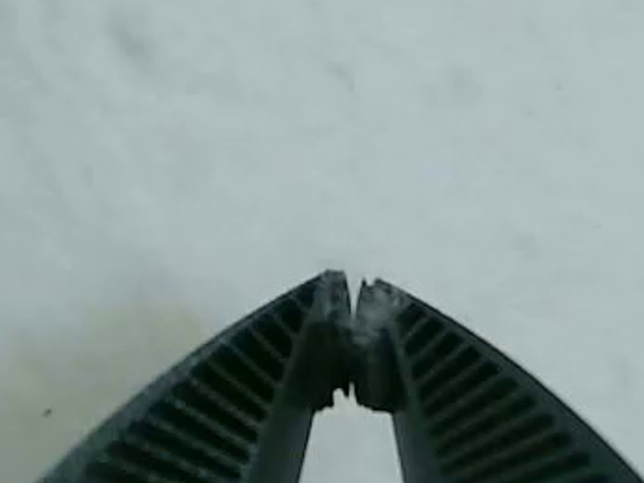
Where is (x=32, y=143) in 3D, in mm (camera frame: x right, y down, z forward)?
(-71, -24, 211)

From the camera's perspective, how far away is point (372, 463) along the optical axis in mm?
211

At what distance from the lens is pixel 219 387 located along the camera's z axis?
11.2 cm

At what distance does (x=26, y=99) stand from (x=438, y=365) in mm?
144

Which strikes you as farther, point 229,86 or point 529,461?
point 229,86

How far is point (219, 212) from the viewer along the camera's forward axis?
214 millimetres

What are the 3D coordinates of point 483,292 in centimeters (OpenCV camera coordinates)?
(4.2, 1.3, 21.9)

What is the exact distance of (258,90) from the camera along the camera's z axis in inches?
8.66

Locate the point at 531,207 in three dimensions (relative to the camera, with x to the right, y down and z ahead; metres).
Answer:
(0.057, -0.009, 0.224)

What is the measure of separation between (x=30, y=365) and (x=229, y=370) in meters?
0.105

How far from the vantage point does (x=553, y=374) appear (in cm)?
21.9

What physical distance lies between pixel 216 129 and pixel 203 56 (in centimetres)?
2.0

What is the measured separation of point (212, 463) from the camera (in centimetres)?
9.9

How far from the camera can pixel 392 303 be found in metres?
0.129

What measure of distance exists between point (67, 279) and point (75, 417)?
32mm

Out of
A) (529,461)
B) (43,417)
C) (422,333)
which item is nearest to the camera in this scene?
(529,461)

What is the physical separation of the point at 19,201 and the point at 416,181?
99 millimetres

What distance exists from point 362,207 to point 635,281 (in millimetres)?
77

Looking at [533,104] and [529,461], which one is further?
[533,104]

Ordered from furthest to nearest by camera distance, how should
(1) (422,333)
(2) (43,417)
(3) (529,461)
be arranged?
(2) (43,417) > (1) (422,333) > (3) (529,461)

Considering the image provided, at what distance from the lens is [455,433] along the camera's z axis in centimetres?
10.0

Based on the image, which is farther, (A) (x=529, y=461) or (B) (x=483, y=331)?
(B) (x=483, y=331)

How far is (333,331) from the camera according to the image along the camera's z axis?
127 mm
